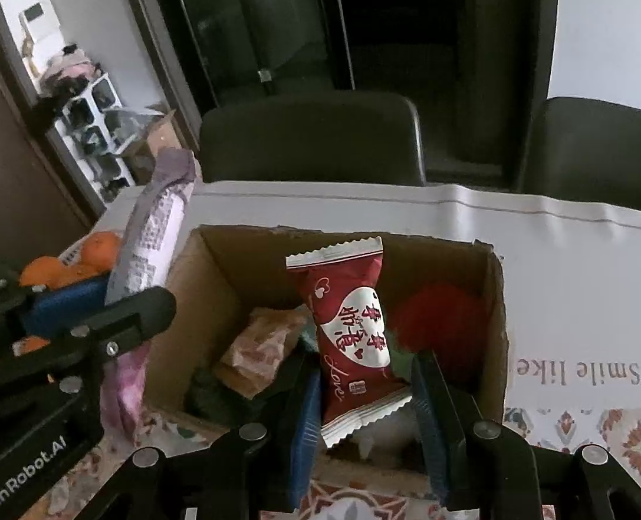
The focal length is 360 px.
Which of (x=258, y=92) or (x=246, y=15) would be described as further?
(x=258, y=92)

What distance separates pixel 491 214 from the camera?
426mm

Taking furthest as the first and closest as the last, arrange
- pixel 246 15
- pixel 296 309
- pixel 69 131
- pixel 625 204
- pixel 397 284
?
pixel 69 131, pixel 246 15, pixel 625 204, pixel 296 309, pixel 397 284

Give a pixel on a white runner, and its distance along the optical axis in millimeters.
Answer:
(628, 276), 318 millimeters

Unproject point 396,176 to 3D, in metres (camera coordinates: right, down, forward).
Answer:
(0.105, -0.117, 0.494)

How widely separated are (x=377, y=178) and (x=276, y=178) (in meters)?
0.160

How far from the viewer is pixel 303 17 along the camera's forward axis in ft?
3.747

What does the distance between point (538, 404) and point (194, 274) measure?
1.063 feet

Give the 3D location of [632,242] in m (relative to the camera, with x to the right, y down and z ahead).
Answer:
(0.402, -0.026, 0.344)

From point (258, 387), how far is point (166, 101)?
63.63 inches

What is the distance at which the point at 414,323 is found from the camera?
0.237 metres

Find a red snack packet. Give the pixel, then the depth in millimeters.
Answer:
[351, 329], 111 millimeters

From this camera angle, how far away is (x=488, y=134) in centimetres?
138.3

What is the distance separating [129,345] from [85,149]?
6.299 feet

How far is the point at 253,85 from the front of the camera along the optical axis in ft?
4.729

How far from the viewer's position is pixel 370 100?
45.9 centimetres

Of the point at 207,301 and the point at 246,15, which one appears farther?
the point at 246,15

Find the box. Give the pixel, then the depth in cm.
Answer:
[498,311], 18.8 cm

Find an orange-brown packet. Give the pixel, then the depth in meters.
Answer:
(262, 347), 0.286 meters

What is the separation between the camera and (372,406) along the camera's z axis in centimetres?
10.4

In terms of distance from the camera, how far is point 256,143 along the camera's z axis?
21.45 inches
